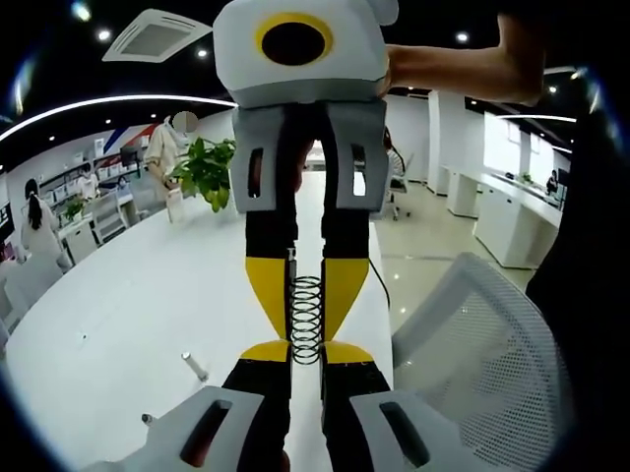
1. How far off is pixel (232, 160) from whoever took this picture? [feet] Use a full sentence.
Judging by eye, pixel (232, 160) is 0.3 feet from the camera.
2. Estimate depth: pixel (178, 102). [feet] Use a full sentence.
The camera sees pixel (178, 102) at a depth of 12.4 feet.
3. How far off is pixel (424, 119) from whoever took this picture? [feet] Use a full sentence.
The scene depth at pixel (424, 119) is 13.4 feet.
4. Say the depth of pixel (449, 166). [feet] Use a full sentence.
The depth of pixel (449, 166) is 11.3 feet.
